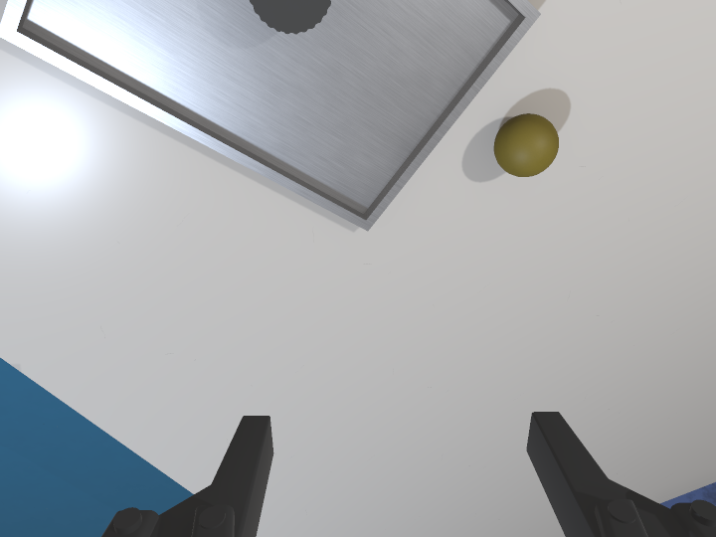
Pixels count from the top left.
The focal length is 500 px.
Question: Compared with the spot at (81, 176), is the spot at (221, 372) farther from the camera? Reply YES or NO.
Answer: YES

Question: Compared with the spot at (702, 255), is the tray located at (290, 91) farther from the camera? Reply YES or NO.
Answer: NO

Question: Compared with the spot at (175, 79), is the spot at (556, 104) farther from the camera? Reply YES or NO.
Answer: YES

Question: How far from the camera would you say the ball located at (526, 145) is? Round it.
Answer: ~30cm

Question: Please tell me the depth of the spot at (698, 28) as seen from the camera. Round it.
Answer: ~32cm

